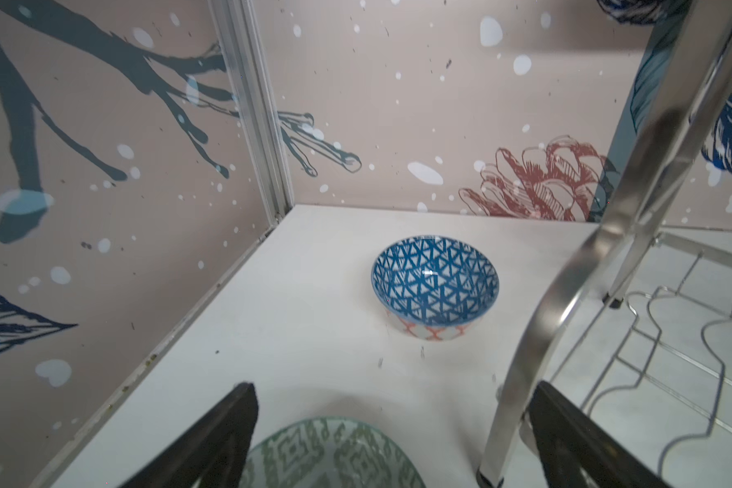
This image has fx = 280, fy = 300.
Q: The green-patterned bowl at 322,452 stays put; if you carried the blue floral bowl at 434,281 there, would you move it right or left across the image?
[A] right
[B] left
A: B
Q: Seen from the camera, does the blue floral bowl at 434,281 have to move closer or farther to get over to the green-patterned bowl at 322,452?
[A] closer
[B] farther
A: A
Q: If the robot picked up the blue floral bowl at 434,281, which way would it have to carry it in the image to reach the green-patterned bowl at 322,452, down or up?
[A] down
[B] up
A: A
